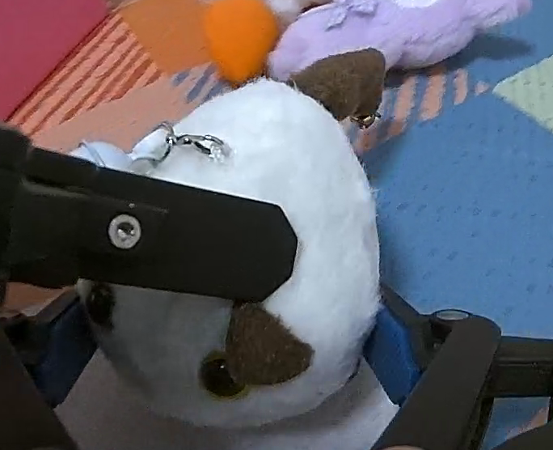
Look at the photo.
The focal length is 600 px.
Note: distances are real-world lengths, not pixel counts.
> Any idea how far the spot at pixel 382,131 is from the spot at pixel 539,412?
approx 5 inches
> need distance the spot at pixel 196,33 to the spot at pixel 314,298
Close to 10 inches.
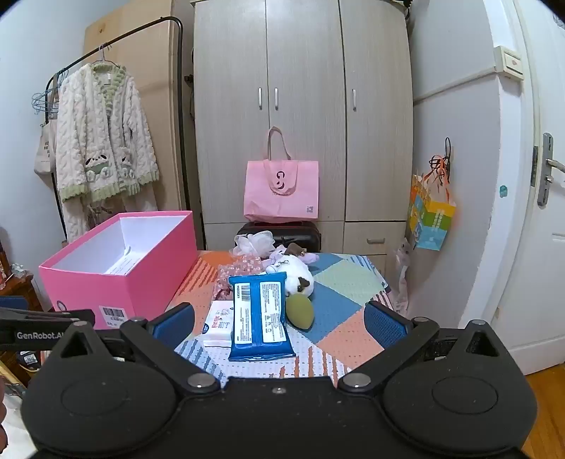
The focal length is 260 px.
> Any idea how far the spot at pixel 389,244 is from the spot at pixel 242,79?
approx 44 inches
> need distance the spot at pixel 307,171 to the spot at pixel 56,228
Close to 61 inches.
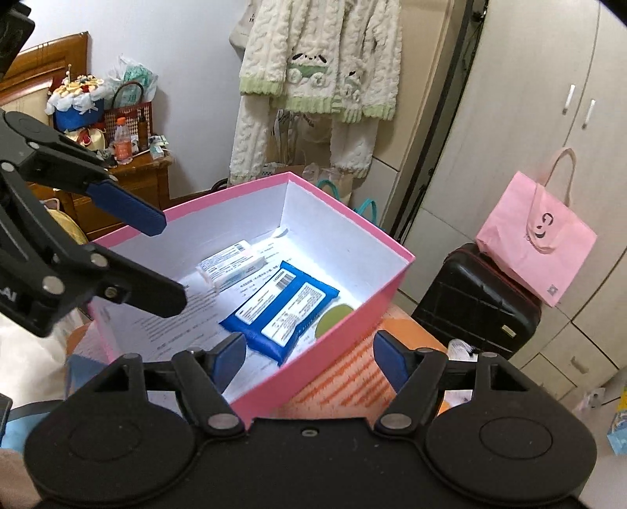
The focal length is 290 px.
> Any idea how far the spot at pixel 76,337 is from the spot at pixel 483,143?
approx 41 inches
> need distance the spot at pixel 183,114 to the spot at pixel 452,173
Close to 47 inches.
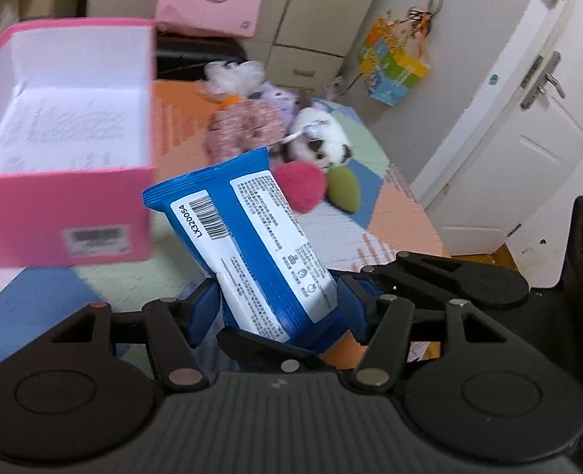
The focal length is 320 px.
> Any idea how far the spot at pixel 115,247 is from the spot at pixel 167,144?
approx 7 inches
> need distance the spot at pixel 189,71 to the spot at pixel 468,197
Close to 42 inches.
